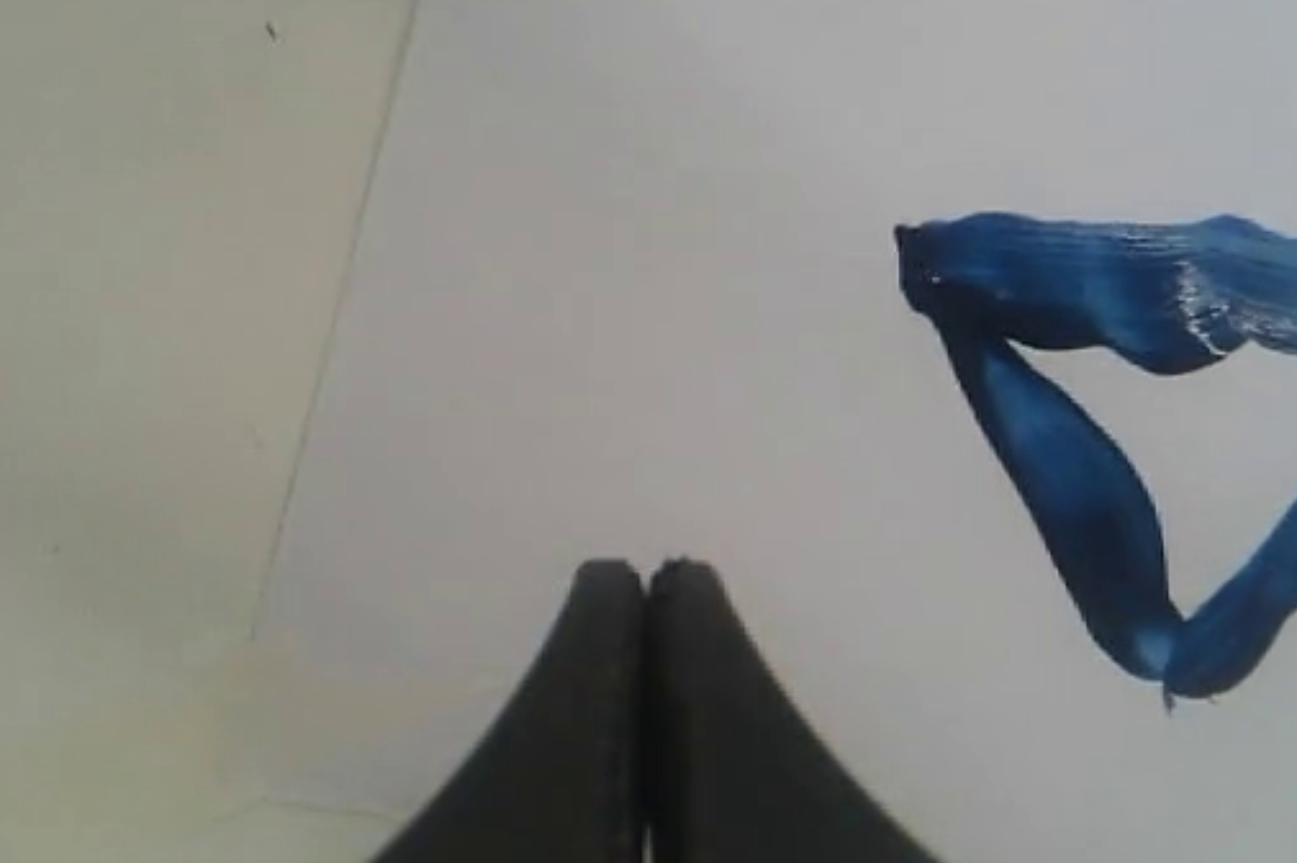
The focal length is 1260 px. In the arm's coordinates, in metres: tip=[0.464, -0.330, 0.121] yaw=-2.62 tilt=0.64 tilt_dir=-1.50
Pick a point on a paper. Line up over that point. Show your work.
Paper: at (663, 224)
Where the gripper would land: (469, 626)
Error right in the picture ≈ 0.033 m
Error up in the picture ≈ 0.069 m
Picture right, in the arm's axes = (cos(yaw), sin(yaw)) = (cos(-2.62), sin(-2.62)) = (-0.867, -0.498)
Picture up, in the arm's axes = (-sin(yaw), cos(yaw)) = (0.498, -0.867)
Move = error right × picture right + error up × picture up = 0.033 × (-0.867, -0.498) + 0.069 × (0.498, -0.867) = (0.006, -0.076) m
New position = tip + move = (0.464, -0.330) + (0.006, -0.076) = (0.470, -0.406) m
Length of the move = √(0.006² + (-0.076)²) = 0.076 m
Lined up to begin with (within 0.02 m)? 0.076 ≥ 0.02, so no
